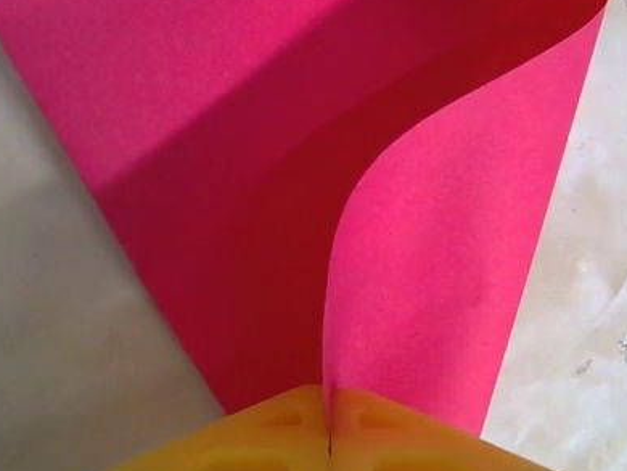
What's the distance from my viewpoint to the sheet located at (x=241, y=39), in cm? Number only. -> 9.3
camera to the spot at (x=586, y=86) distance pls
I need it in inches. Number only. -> 5.2
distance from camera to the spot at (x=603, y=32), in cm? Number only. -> 13.3
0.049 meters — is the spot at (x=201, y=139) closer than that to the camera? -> No
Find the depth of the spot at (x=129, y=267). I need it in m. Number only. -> 0.092
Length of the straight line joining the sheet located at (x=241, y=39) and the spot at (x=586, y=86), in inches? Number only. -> 3.2
